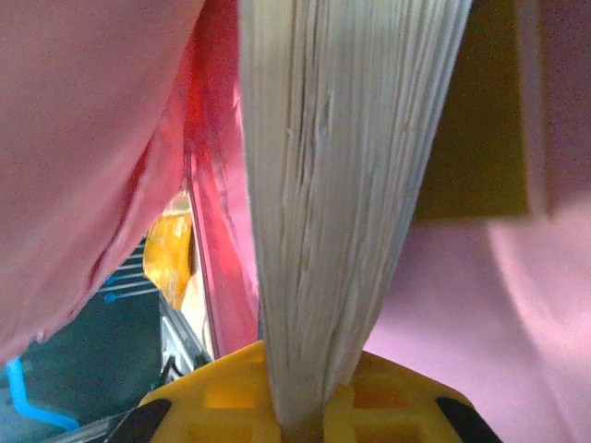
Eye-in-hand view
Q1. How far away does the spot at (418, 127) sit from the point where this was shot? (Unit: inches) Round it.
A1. approximately 2 in

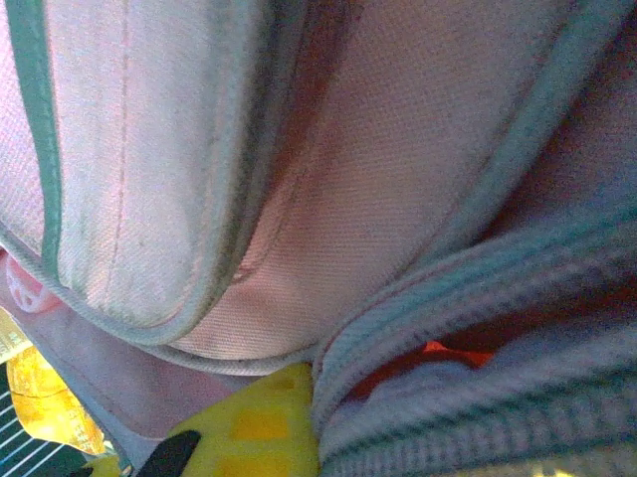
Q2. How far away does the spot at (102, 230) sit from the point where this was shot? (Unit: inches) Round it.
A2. approximately 4 in

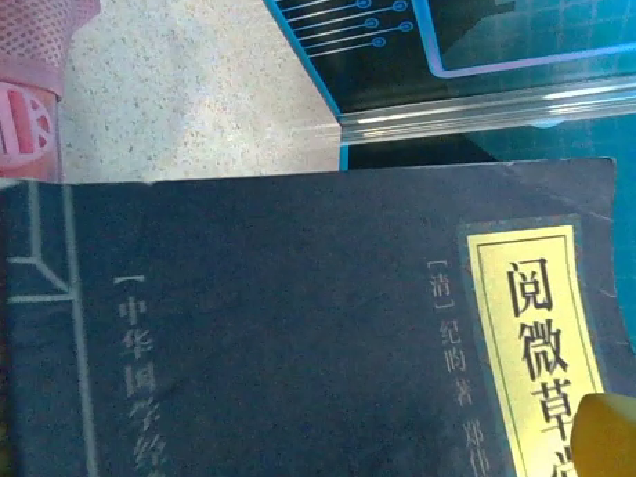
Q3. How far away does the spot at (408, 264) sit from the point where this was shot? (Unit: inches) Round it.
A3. approximately 4 in

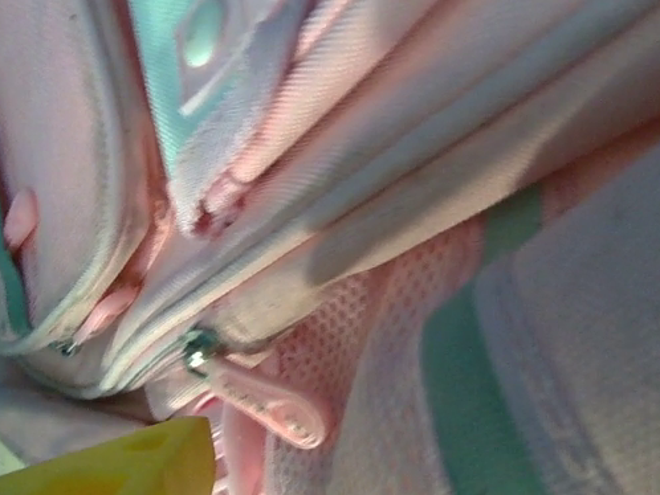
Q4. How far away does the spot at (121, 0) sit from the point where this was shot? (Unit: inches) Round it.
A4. approximately 6 in

